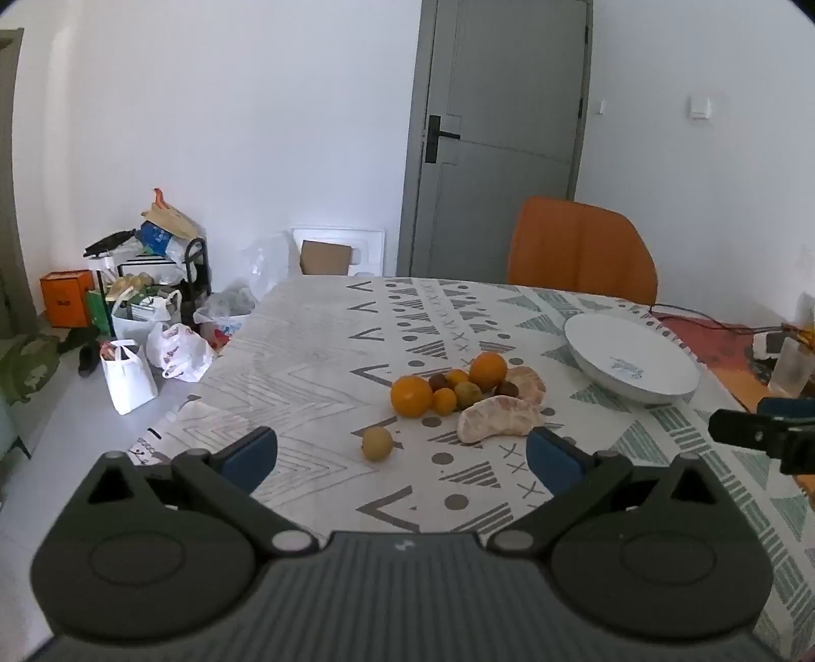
I'm trying to figure out which is smaller in real life, the small orange located at (411, 396) or the small yellow-green fruit located at (377, 442). Which is it?
[A] the small yellow-green fruit
[B] the small orange
Answer: [A]
If the small yellow-green fruit located at (377, 442) were pushed to the white plate located at (626, 357), would it move closer to the viewer or farther from the viewer?
[A] closer
[B] farther
Answer: [B]
Which way along the image's horizontal axis does the white plate located at (626, 357) need to go to meet the small yellow-green fruit located at (377, 442)? Choose left or right.
[A] left
[B] right
Answer: [A]
left or right: which way does the white plate located at (626, 357) go to reach the small orange located at (411, 396)?
[A] right
[B] left
Answer: [B]
quick one: does the patterned cloth located at (315, 359) move right or left to get to the white plate located at (626, 357)?
[A] right
[B] left
Answer: [A]
